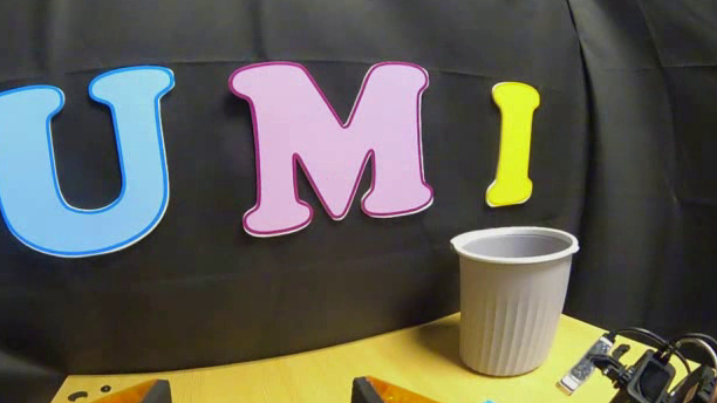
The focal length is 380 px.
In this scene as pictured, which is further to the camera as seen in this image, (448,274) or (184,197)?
(448,274)

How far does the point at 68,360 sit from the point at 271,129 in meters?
0.617

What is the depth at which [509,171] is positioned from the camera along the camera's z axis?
87.2 centimetres

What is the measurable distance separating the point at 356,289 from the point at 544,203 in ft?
2.053

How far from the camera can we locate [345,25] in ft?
2.012

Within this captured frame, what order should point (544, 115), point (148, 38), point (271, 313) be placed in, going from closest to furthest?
point (148, 38) → point (271, 313) → point (544, 115)

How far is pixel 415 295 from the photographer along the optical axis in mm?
808

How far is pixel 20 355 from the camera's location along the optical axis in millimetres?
426

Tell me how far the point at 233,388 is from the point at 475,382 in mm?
467

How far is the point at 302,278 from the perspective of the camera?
667mm

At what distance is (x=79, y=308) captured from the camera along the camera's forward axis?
0.477 meters

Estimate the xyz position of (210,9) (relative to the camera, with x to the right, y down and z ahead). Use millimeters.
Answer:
(-212, -357, 498)

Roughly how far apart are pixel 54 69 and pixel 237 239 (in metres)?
0.439

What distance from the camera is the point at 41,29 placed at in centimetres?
36.5

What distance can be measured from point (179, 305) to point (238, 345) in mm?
156

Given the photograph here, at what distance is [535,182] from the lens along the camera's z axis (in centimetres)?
94.7

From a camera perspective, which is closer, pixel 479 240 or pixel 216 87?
pixel 216 87

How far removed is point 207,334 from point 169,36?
1.947 ft

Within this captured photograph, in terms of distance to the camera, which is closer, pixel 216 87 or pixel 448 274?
pixel 216 87

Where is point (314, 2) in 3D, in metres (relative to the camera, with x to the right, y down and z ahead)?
(-0.051, -0.398, 0.578)

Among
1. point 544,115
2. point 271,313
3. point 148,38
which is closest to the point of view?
point 148,38

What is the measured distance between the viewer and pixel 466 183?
811 millimetres

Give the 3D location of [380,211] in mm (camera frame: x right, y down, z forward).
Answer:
(42, 21, 707)
